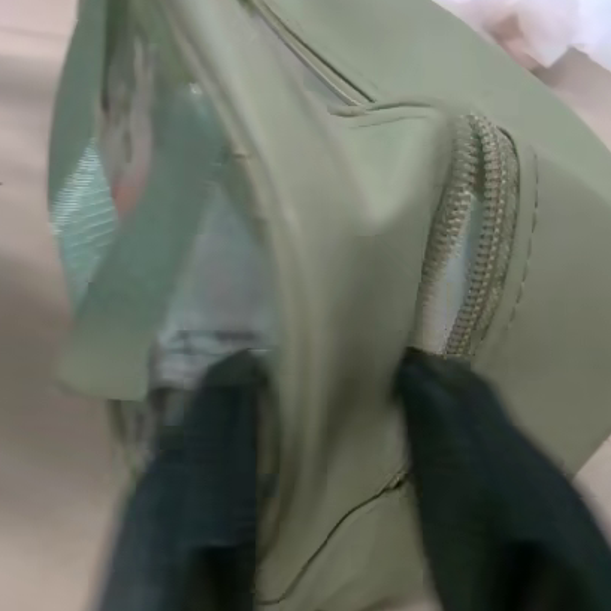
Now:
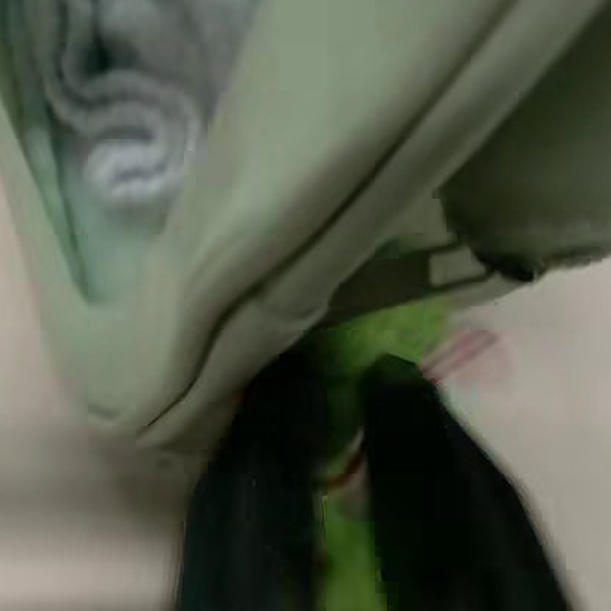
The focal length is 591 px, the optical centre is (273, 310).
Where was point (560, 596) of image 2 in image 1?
on the gripper
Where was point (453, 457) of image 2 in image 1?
on the gripper
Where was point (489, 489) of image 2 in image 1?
on the gripper
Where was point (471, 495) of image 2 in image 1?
on the gripper
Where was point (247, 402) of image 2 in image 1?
on the gripper
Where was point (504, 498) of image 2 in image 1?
on the gripper
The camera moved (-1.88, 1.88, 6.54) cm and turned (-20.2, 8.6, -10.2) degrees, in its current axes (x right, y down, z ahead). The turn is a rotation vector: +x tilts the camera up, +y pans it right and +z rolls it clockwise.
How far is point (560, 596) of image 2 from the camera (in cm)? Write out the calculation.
Same point in image 1: it moves with the camera, so can't triangulate
Estimated depth ≈ 5.7 cm
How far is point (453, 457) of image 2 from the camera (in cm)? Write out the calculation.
Same point in image 1: it moves with the camera, so can't triangulate
Estimated depth ≈ 6.7 cm
